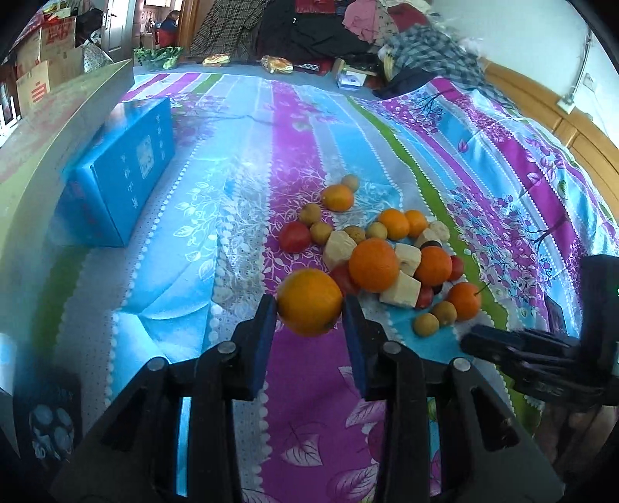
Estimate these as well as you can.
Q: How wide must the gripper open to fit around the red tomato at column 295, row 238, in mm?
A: 29 mm
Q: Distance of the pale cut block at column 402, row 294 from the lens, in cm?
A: 18.4 cm
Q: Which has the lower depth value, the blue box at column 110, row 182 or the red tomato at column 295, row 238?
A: the blue box
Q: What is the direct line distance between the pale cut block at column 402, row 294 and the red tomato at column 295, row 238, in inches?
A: 4.1 in
